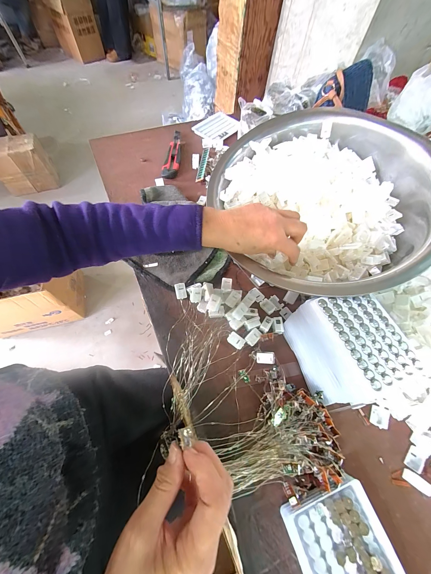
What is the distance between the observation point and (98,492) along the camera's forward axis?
1.001ft

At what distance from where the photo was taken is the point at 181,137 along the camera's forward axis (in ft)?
2.00

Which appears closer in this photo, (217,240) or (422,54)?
(217,240)

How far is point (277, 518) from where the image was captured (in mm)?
262

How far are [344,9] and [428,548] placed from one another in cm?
131.1

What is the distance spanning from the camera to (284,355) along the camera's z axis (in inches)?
13.91

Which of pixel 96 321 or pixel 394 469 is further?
pixel 96 321

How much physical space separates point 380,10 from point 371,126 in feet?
2.04

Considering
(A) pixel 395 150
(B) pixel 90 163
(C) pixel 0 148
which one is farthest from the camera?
(B) pixel 90 163

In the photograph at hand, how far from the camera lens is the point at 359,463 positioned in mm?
291

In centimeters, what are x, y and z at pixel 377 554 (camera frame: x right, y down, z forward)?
(17.3, 28.6, 23.4)

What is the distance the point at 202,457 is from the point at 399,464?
0.995 feet

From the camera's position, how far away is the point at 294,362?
35.0cm

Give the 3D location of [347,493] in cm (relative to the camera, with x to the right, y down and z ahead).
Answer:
(15.5, 24.2, 25.6)

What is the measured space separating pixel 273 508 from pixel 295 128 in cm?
60.8

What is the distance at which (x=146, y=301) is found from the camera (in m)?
0.38

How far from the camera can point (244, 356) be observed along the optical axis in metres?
0.35

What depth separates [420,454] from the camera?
0.30m

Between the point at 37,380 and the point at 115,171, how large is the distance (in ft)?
1.56

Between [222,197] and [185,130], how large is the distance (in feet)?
1.28

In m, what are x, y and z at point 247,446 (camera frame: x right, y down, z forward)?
(0.038, 0.192, 0.264)

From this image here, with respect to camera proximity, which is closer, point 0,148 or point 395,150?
point 395,150

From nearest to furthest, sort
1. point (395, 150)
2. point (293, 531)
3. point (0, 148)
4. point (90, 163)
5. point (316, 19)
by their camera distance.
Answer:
point (293, 531)
point (395, 150)
point (316, 19)
point (0, 148)
point (90, 163)
